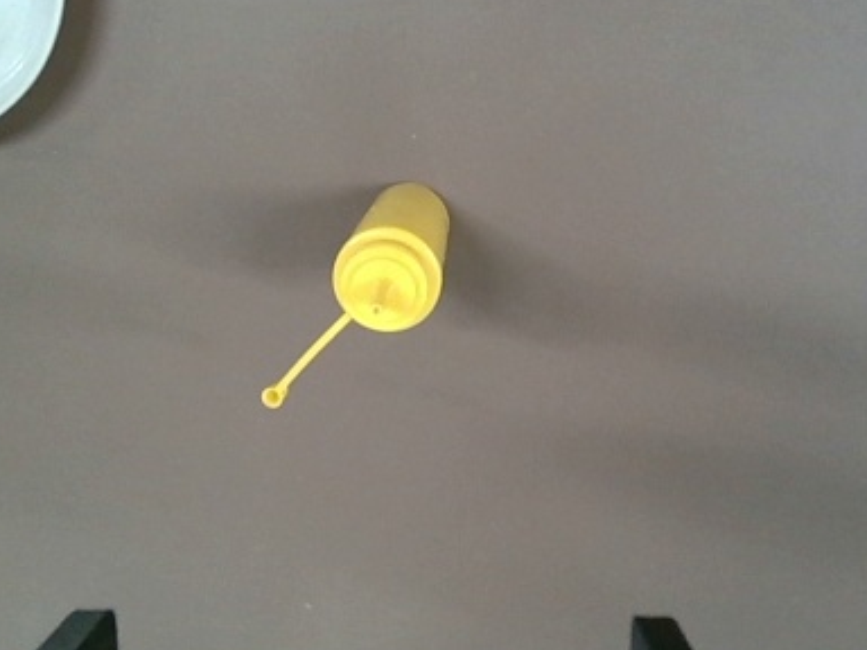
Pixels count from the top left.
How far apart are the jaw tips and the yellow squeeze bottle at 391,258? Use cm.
21.6 centimeters.
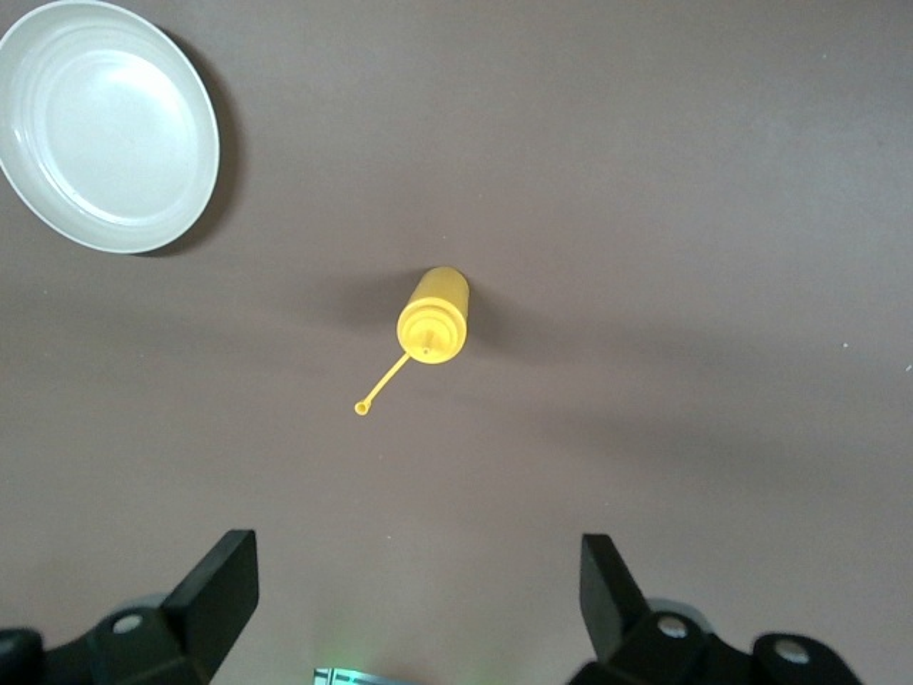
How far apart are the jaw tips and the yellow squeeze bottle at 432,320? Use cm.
20.9 centimeters.
